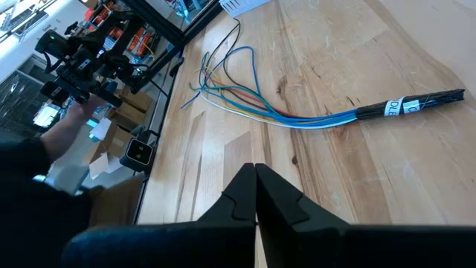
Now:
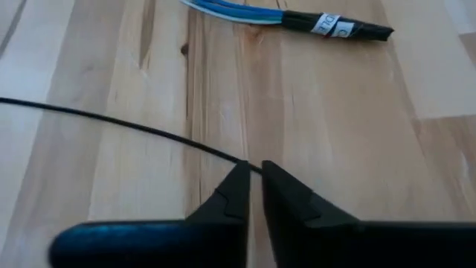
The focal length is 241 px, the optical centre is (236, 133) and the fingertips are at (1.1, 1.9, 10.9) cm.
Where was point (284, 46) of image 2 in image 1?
[367, 134]
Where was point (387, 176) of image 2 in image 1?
out of view
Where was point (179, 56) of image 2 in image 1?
[292, 166]
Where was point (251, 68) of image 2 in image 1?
[345, 161]
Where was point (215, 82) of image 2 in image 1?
[321, 178]
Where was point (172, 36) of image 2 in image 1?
[284, 153]
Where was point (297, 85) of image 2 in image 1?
[388, 163]
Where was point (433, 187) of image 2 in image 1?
out of view
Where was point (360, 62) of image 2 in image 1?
[443, 125]
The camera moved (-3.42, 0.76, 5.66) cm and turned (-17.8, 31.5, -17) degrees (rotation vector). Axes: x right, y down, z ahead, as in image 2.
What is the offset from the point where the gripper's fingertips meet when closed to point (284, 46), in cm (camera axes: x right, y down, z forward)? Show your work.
Same point in image 1: (367, 134)
Lens distortion: small
Without the rotation = (367, 134) rotated by (17.8, -31.5, 17) degrees = (231, 77)
Parallax in x = 231 − 284 = -53 px
Pixels from centre = 231 − 236 = -5 px
Depth = (focal length × move right − pixels from centre × move ahead) ÷ parallax = (241 × (-3.42) − (-5) × 5.66) ÷ (-53) = (-824.22 − (-28.3)) ÷ (-53) = -795.92 ÷ (-53) = 15.0 cm
Right of the camera = (x − centre x) × depth ÷ focal length = (284 − 236) × 15.0 ÷ 241 = 3.0 cm
Down from the camera = (y − centre y) × depth ÷ focal length = (46 − 133) × 15.0 ÷ 241 = -5.4 cm
From the fingertips = (right, down, depth) − fingertips = (3.0, -5.4, 15.0) − (1.1, 1.9, 10.9) = (1.9, -7.3, 4.1) cm
Would closing now pinch that exact spot? no
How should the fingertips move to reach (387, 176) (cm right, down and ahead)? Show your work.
Same point in image 1: out of view, so can't triangulate
Estimated depth ≈ 11.7 cm
Right of the camera = (x − centre x) × depth ÷ focal length = (387 − 236) × 11.7 ÷ 241 = 7.3 cm
Down from the camera = (y − centre y) × depth ÷ focal length = (176 − 133) × 11.7 ÷ 241 = 2.1 cm
From the fingertips = (right, down, depth) − fingertips = (7.3, 2.1, 11.7) − (1.1, 1.9, 10.9) = (6.2, 0.2, 0.8) cm
Would closing now pinch that exact spot? no
